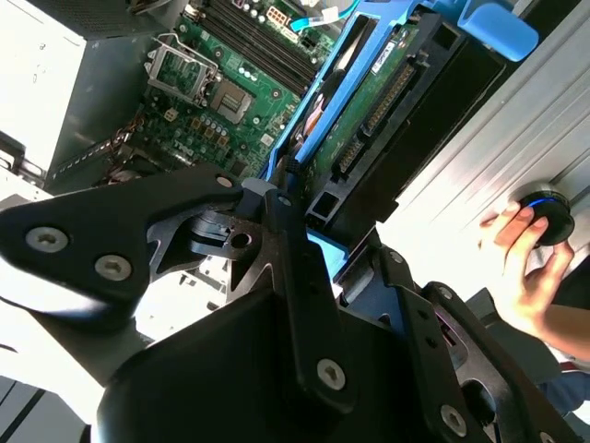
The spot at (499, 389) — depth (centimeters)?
9.1
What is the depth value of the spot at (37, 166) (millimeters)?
325
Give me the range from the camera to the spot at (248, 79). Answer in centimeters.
40.3
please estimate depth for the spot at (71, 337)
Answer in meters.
0.063
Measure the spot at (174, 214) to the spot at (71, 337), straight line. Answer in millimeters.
36
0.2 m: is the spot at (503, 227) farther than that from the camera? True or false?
true
